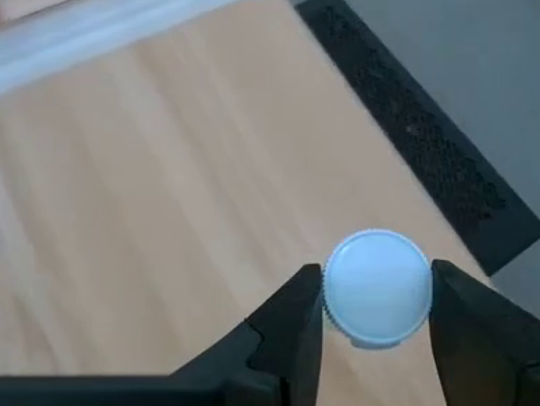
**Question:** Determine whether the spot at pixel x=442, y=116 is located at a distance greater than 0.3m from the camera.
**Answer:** Yes.

